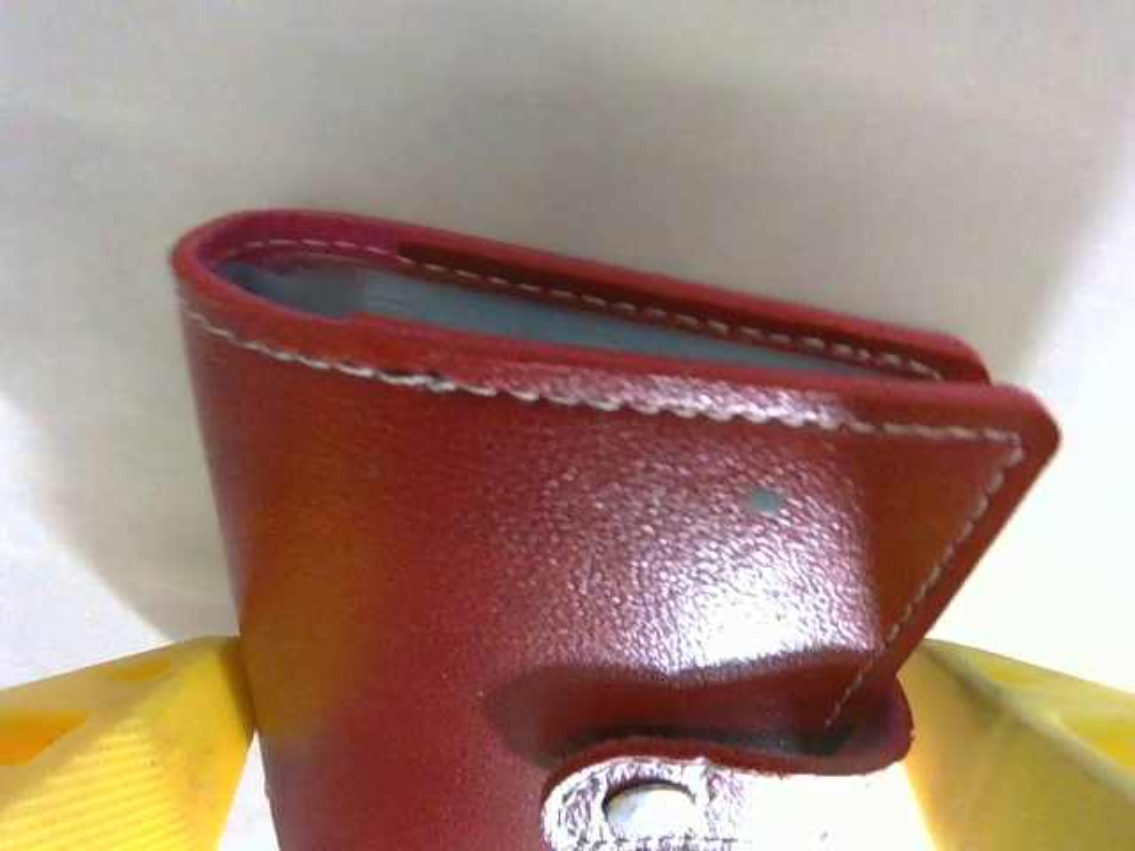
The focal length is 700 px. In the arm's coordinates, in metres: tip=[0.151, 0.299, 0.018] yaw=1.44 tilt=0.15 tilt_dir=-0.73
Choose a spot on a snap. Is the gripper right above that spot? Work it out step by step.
Snap: pixel (644, 804)
Spot straight below the gripper: (574, 674)
Offset right in the picture ~ 0.010 m
Offset up in the picture ~ 0.001 m
Picture right, in the arm's axes = (cos(yaw), sin(yaw)) = (cos(1.44), sin(1.44)) = (0.130, 0.991)
Picture up, in the arm's axes = (-sin(yaw), cos(yaw)) = (-0.991, 0.130)
Move = offset right * picture right + offset up * picture up = 0.010 * (0.130, 0.991) + 0.001 * (-0.991, 0.130) = (0.000, 0.010) m
New position = tip + move = (0.151, 0.299) + (0.000, 0.010) = (0.151, 0.309) m
Length of the move = sqrt(0.000**2 + 0.010**2) = 0.010 m
Lined up (within 0.02 m)? 0.010 < 0.02, so yes
